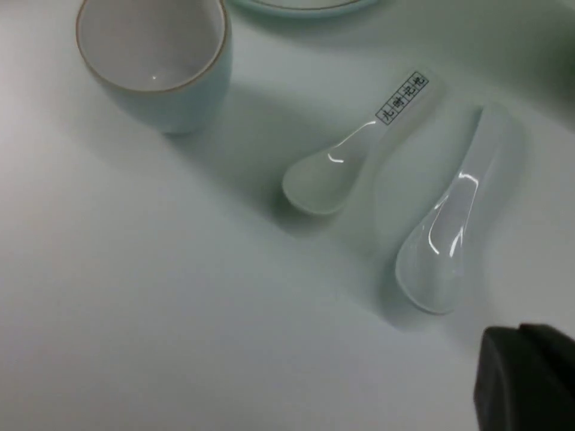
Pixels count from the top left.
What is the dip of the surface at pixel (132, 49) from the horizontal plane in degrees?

85°

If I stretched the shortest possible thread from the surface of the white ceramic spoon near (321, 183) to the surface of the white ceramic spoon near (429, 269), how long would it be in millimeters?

28 mm

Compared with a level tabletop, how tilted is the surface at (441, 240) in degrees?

0°

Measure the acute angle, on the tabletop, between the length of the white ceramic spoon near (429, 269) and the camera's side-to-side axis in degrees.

66°

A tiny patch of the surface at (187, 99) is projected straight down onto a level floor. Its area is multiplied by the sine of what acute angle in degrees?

4°

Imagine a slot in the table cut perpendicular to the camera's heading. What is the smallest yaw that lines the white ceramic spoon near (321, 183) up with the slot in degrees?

46°

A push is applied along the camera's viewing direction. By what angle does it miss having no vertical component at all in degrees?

73°

